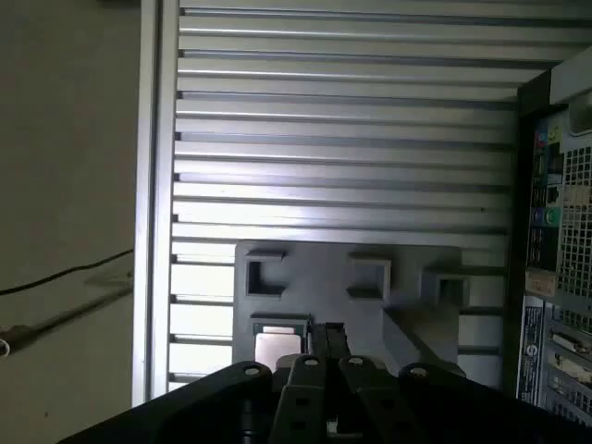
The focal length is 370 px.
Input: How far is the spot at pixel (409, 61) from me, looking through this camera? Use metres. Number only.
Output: 0.346
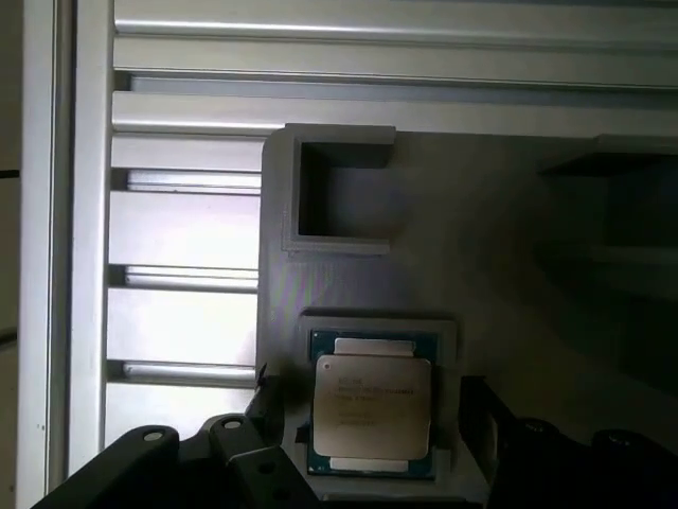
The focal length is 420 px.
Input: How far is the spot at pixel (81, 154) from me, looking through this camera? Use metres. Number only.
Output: 0.170
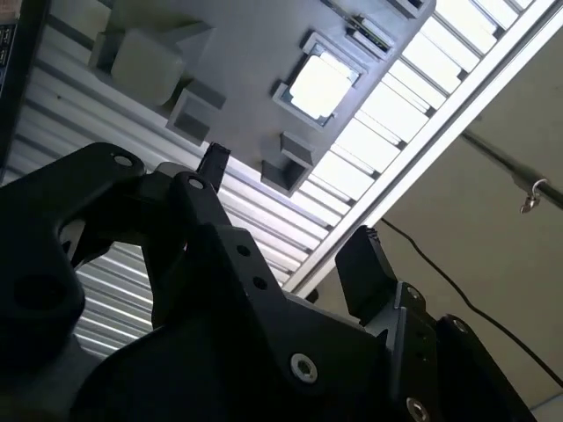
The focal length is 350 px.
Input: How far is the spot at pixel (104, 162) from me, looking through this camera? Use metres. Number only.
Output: 0.092
